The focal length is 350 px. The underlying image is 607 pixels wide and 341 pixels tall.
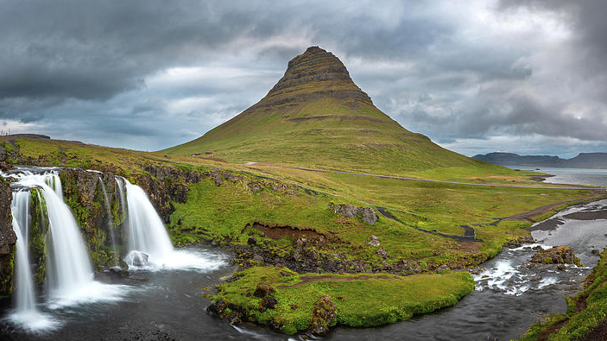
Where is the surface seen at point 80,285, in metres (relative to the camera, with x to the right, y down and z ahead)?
(-21.87, 11.37, 35.46)

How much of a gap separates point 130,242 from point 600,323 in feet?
160

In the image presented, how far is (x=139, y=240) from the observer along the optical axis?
48604 millimetres

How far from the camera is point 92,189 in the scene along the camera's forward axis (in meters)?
43.5

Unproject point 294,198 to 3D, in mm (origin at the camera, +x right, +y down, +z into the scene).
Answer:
(-1787, 5637, 70363)

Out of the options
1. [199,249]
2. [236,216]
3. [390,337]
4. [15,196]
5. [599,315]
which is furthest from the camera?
[236,216]

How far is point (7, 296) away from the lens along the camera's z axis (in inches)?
1153

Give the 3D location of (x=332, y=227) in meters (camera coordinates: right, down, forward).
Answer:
(4.93, 9.49, 57.82)

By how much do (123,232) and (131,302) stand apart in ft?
54.7

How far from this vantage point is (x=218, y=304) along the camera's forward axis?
105 ft

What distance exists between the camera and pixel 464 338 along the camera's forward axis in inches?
1093

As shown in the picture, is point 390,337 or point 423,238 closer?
point 390,337

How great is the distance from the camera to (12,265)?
97.4 ft

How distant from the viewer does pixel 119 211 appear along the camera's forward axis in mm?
47813

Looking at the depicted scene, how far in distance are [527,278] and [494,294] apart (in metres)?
8.17

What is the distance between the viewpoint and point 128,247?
154 feet

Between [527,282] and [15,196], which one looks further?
[527,282]

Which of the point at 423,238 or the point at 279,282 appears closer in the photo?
the point at 279,282

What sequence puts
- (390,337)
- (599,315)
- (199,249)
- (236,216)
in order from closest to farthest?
(599,315)
(390,337)
(199,249)
(236,216)

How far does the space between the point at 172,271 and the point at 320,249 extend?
20.2 meters

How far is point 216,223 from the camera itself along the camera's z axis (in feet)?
195

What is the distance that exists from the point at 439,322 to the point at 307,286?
12.9 metres

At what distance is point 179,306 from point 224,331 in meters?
6.73
